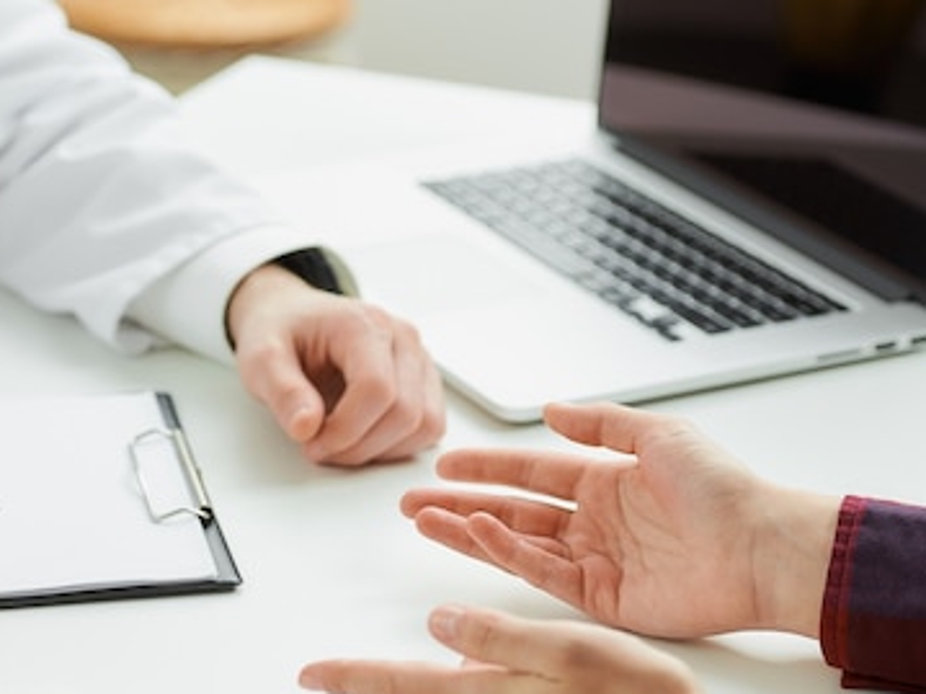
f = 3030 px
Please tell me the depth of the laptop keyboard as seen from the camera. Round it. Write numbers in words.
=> One hundred fifty-two centimetres.
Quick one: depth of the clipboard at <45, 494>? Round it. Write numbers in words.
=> One hundred twenty-five centimetres.
